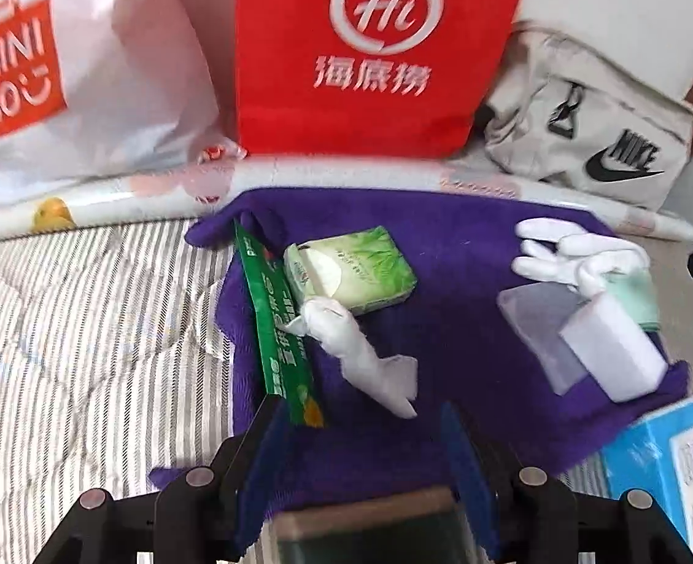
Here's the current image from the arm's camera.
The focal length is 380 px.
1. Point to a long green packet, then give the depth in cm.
(273, 324), 20 cm
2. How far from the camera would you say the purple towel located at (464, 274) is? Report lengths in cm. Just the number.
28
